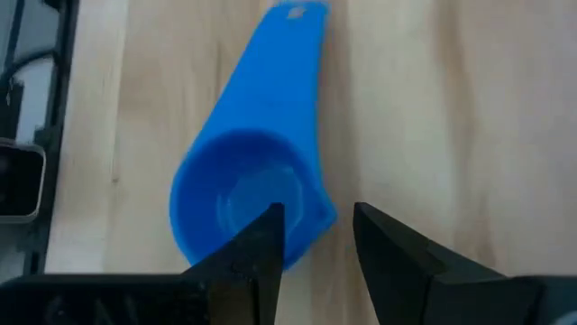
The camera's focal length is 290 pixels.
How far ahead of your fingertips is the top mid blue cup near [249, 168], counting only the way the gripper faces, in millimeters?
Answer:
roughly 29 millimeters
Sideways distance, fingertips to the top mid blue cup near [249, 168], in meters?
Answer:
left: 0.029 meters
